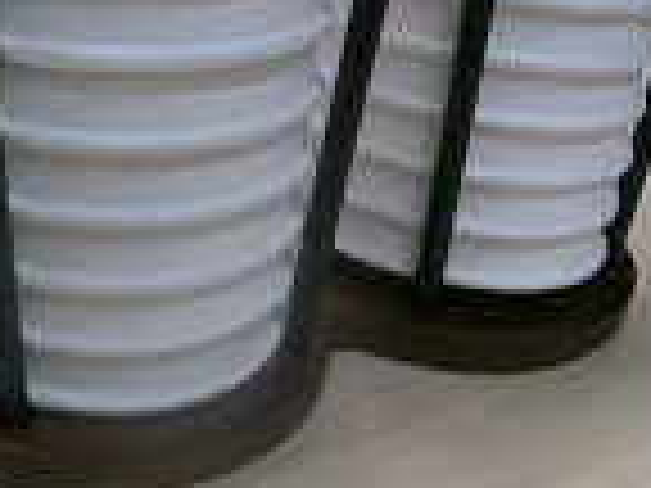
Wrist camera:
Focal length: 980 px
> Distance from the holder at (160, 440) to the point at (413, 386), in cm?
6.9 centimetres
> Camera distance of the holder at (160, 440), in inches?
7.5 inches or so.
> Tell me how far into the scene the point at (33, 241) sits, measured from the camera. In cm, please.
Estimated at 17.1 centimetres.
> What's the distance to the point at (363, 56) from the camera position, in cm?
I'd say 19.1 centimetres.
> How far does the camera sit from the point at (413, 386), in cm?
The camera is 23.4 centimetres from the point at (413, 386).
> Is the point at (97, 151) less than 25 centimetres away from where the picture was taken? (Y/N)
Y
